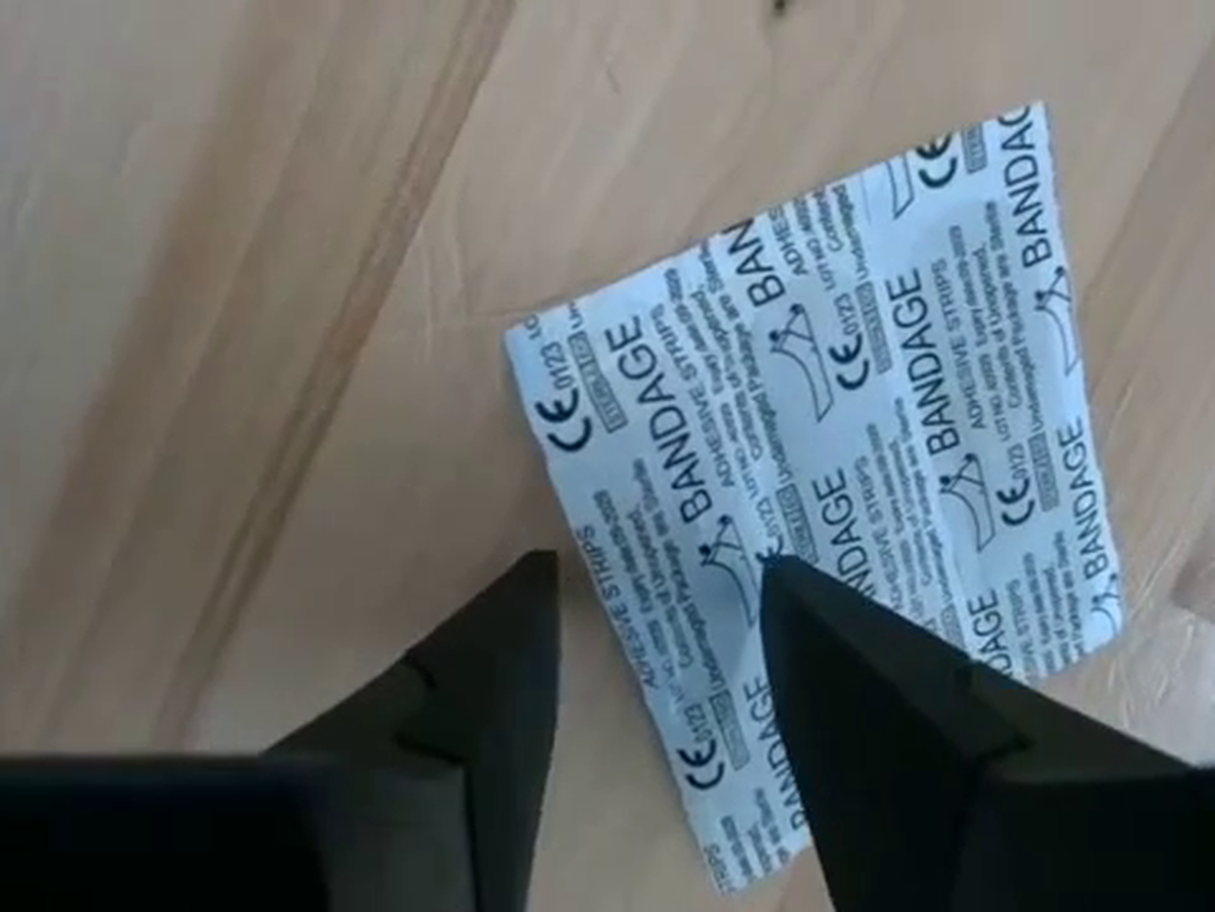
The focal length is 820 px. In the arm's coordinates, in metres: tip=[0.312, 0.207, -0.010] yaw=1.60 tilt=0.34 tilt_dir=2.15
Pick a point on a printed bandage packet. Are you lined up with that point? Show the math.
Printed bandage packet: at (851, 431)
Spot straight below the gripper: (673, 592)
Gap right in the picture: about 0.025 m
Gap up in the picture: about 0.020 m
Picture right, in the arm's axes = (cos(yaw), sin(yaw)) = (cos(1.60), sin(1.60)) = (-0.029, 1.000)
Picture up, in the arm's axes = (-sin(yaw), cos(yaw)) = (-1.000, -0.029)
Move = gap right * picture right + gap up * picture up = 0.025 * (-0.029, 1.000) + 0.020 * (-1.000, -0.029) = (-0.021, 0.024) m
Target = tip + move = (0.312, 0.207) + (-0.021, 0.024) = (0.291, 0.231) m
Length of the move = sqrt((-0.021)^2 + 0.024^2) = 0.032 m
Lined up (within 0.02 m)? 0.032 >= 0.02, so no
